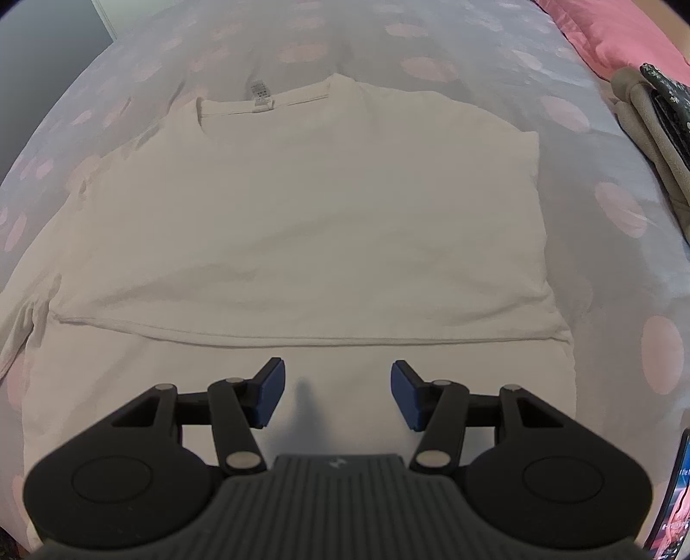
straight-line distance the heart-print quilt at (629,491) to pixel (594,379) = No heart-print quilt visible
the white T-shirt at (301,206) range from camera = 24.3 cm
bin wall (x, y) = Bin wall not visible
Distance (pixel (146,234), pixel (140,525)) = 27.6 cm
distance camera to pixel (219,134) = 30.1 cm
